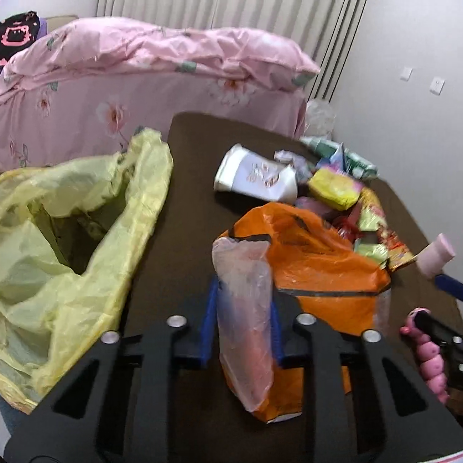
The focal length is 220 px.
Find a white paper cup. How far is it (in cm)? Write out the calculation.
Location: (258, 175)
Opposite edges: (219, 165), (297, 182)
Size in pixels = √((297 - 219)² + (182 - 165)²) = 80 px
Physical size ≈ 7.9 cm
Depth = focal length · physical size / size in pixels = 220 · 7.9 / 80 = 21.7 cm
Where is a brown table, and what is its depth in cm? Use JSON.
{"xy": [190, 171], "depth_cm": 23.2}
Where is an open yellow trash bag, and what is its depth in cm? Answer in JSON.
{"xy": [55, 242], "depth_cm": 21.5}
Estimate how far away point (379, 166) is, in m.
1.11
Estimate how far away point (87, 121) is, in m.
0.46
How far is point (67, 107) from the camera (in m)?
0.42
